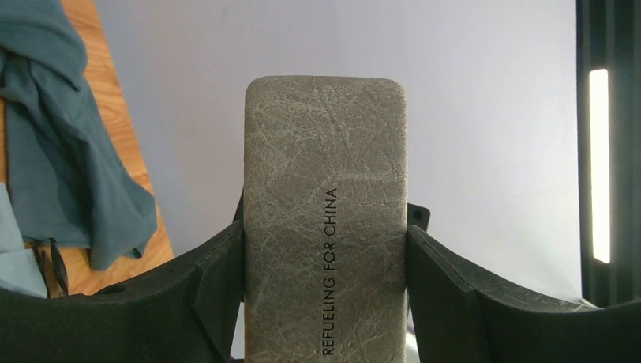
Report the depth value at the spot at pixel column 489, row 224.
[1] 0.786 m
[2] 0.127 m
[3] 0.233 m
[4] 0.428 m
[1]
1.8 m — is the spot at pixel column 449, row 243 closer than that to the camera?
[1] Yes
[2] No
[1]
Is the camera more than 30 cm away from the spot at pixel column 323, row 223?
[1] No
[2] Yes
[1]
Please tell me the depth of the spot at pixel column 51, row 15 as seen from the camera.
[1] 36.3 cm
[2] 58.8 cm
[1]
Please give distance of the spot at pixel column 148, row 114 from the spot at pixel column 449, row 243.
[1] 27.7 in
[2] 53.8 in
[1]
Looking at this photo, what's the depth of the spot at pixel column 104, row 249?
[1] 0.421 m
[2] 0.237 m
[1]
